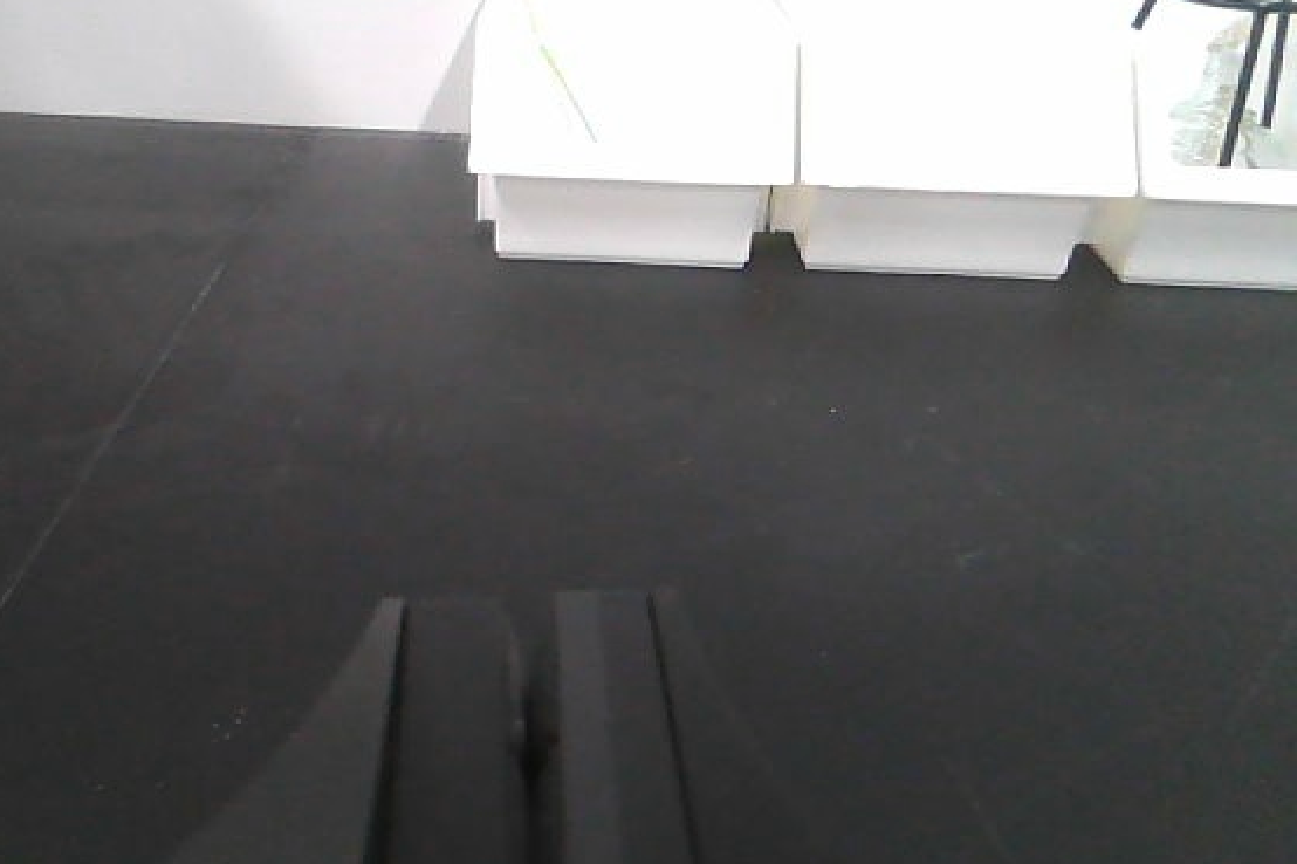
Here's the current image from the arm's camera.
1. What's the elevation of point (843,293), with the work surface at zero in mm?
Relative to the work surface, the height of point (843,293) is 0 millimeters.
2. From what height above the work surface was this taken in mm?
The lens's height over the work surface is 242 millimeters.
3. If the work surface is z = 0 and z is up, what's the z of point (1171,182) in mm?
Relative to the work surface, the height of point (1171,182) is 60 millimeters.
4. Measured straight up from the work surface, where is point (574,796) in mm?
Measured up from the work surface, point (574,796) is at 176 millimeters.
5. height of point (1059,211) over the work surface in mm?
Relative to the work surface, the height of point (1059,211) is 42 millimeters.
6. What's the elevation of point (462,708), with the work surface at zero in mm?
Point (462,708) is 172 millimeters above the work surface.
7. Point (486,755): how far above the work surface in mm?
Point (486,755) is 173 millimeters above the work surface.
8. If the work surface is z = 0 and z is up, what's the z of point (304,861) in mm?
Measured up from the work surface, point (304,861) is at 180 millimeters.
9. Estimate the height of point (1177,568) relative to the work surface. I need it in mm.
Relative to the work surface, the height of point (1177,568) is 0 millimeters.
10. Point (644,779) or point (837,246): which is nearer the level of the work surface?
The one that's lower is point (837,246).
